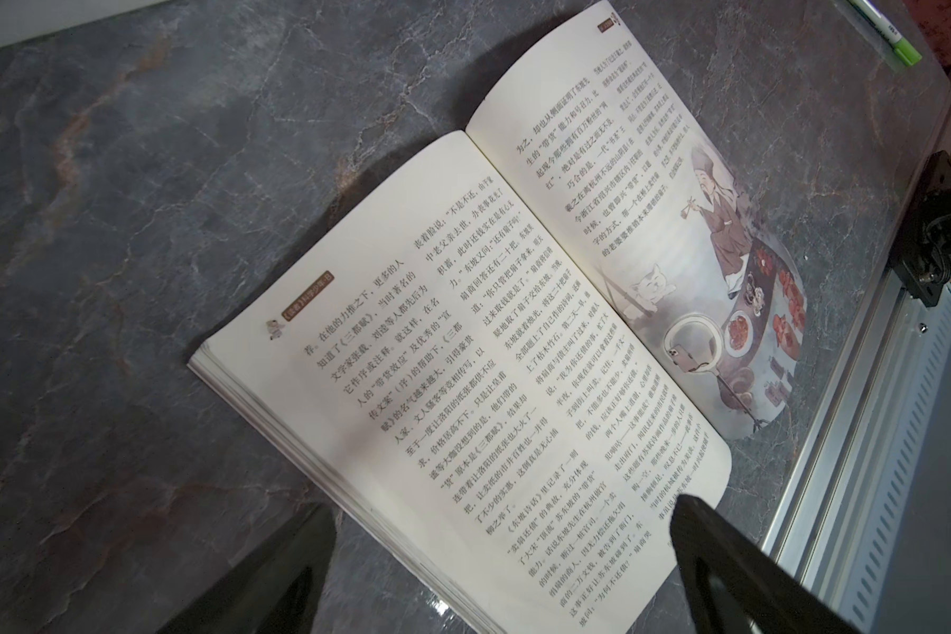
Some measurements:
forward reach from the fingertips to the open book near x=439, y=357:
9cm
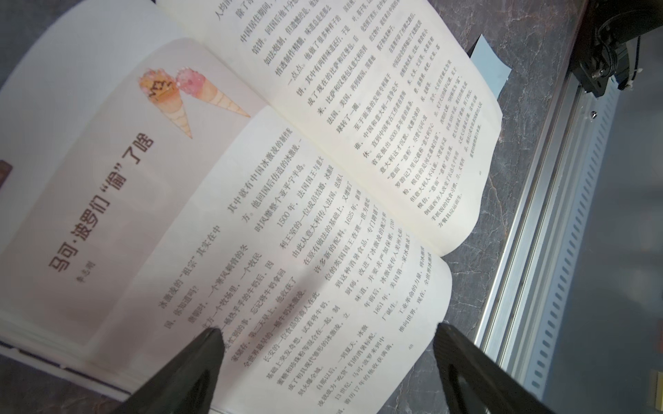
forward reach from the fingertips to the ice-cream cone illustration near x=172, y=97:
6cm
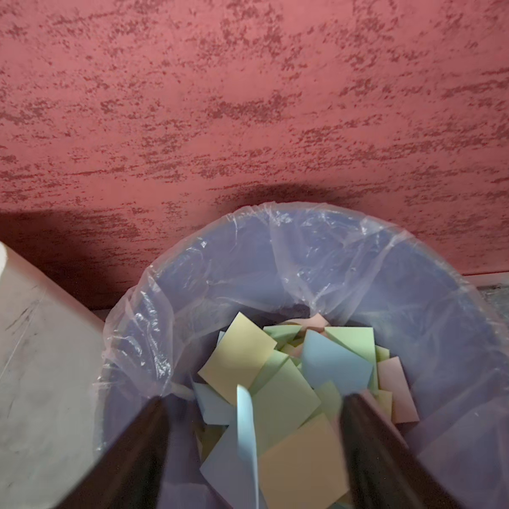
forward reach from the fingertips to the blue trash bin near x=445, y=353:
9cm
